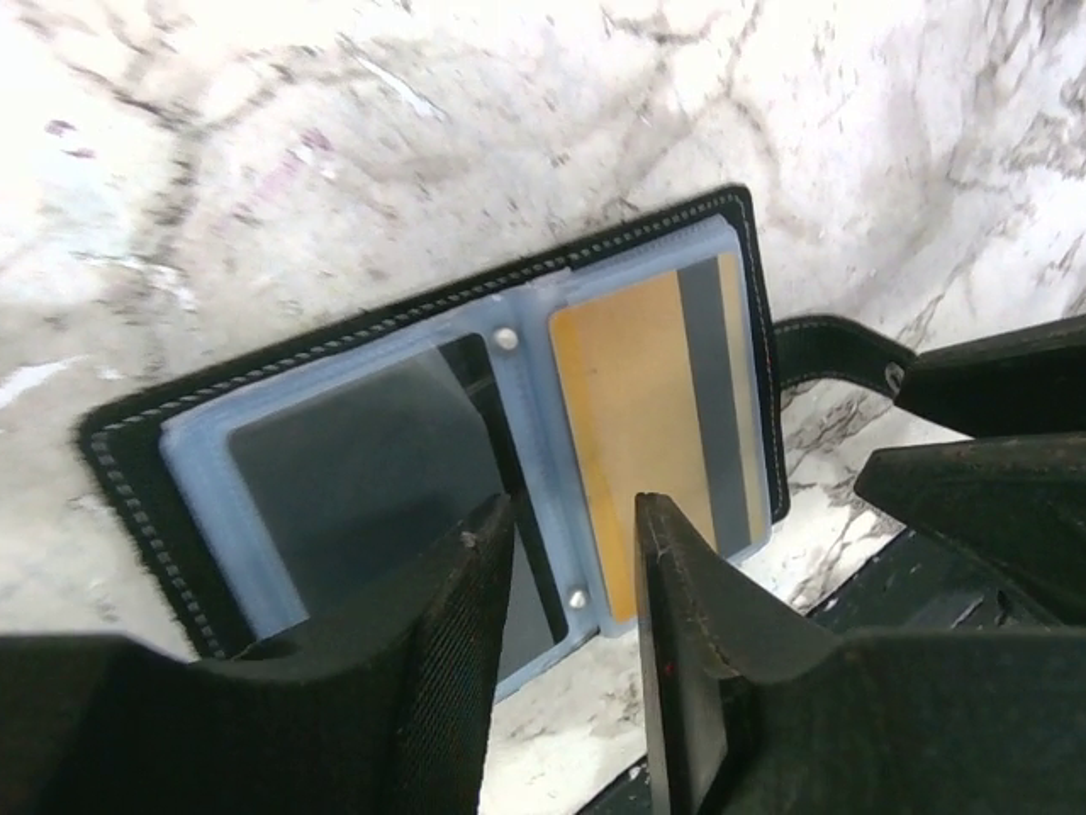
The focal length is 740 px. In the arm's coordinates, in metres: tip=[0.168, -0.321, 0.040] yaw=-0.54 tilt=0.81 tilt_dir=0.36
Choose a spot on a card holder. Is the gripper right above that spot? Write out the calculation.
Card holder: pixel (559, 382)
Spot straight below the gripper: (517, 473)
Offset right in the picture ~ 0.011 m
Offset up in the picture ~ 0.021 m
Picture right, in the arm's axes = (cos(yaw), sin(yaw)) = (cos(-0.54), sin(-0.54)) = (0.858, -0.514)
Picture up, in the arm's axes = (-sin(yaw), cos(yaw)) = (0.514, 0.858)
Move = offset right * picture right + offset up * picture up = 0.011 * (0.858, -0.514) + 0.021 * (0.514, 0.858) = (0.020, 0.012) m
Target = tip + move = (0.168, -0.321) + (0.020, 0.012) = (0.188, -0.309) m
Length of the move = sqrt(0.020**2 + 0.012**2) = 0.023 m
Lined up (within 0.02 m)? 0.023 >= 0.02, so no
